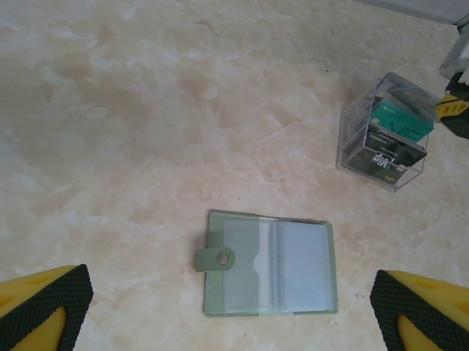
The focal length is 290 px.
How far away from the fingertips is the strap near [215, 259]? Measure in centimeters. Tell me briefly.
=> 18.7 cm from the fingertips.
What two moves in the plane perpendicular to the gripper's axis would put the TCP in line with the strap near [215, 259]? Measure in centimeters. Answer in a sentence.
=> Move the gripper 1.5 cm left and 11.8 cm down.
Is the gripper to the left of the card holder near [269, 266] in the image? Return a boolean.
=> True
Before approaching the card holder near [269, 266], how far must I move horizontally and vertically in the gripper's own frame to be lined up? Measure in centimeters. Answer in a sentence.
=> It's 4.1 cm right and 15.3 cm down.
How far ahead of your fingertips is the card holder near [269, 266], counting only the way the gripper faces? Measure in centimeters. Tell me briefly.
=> 17.1 cm from the fingertips.
